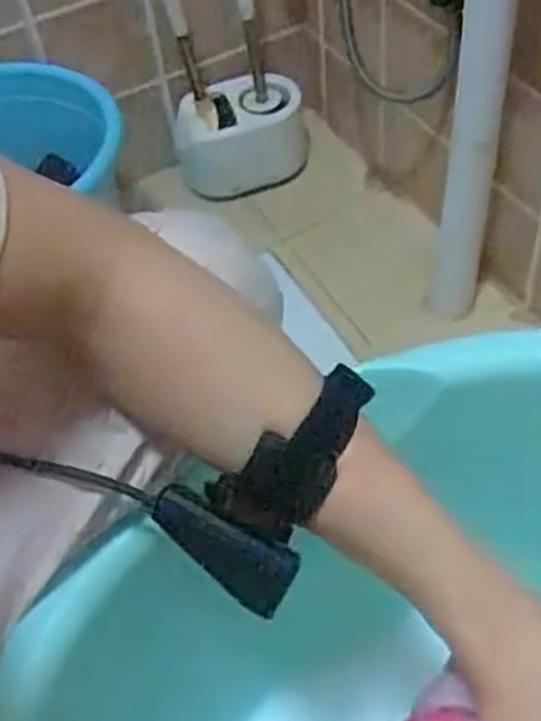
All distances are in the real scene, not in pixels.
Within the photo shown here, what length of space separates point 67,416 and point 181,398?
0.081 meters

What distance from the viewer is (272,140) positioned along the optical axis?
1.147 metres

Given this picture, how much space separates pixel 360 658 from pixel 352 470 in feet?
1.053

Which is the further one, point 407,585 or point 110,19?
point 110,19

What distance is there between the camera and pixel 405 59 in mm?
1006

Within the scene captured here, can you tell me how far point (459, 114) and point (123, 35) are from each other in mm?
460

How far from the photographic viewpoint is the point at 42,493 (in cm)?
42.1

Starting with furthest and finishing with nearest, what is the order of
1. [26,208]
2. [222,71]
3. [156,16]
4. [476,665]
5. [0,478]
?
[222,71]
[156,16]
[0,478]
[476,665]
[26,208]

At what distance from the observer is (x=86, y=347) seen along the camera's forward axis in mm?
356

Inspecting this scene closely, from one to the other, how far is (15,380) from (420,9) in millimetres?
721

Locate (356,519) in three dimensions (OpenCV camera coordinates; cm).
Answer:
(3.6, 6.5, 36.7)

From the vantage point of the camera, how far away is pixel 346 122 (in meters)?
1.209

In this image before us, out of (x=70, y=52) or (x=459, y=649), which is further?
(x=70, y=52)

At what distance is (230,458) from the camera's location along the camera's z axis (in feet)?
1.222

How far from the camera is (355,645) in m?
0.643

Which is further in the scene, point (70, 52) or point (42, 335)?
point (70, 52)

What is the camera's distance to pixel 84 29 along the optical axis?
1095 millimetres

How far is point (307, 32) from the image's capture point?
1163 millimetres

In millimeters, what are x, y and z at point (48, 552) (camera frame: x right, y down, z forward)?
(-107, 91, 427)

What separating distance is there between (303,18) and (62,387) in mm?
905

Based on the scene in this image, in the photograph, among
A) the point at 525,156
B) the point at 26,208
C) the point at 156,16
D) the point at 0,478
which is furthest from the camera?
the point at 156,16

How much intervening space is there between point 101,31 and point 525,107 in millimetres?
589

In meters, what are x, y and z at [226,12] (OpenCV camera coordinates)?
(-0.061, -0.478, 1.099)
